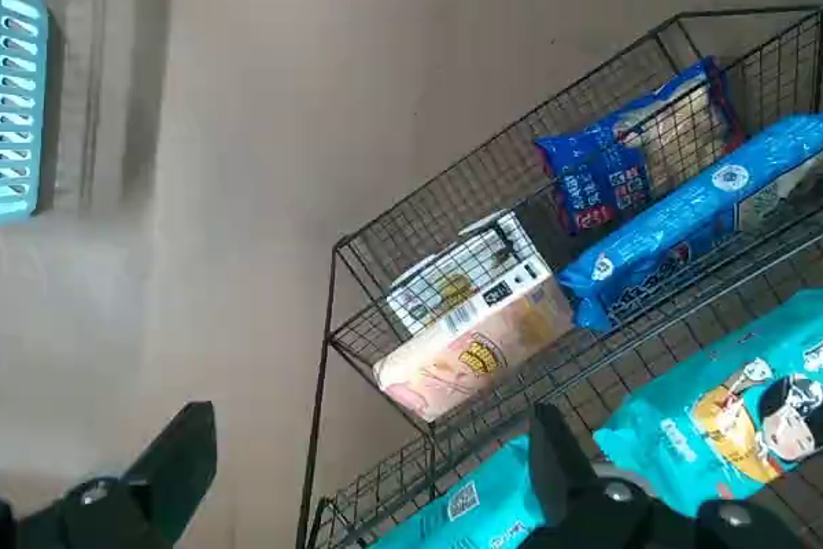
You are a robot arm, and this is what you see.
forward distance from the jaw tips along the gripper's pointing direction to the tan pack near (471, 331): 234 mm.
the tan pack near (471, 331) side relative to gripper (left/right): Right.
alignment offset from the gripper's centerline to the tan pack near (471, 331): Right by 57 mm, down by 54 mm.
